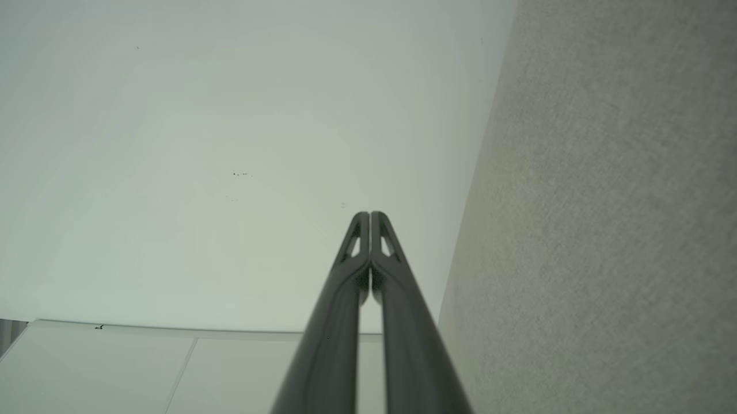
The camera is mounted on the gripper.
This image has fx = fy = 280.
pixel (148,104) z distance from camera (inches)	24
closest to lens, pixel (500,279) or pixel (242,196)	pixel (500,279)
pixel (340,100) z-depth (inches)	23
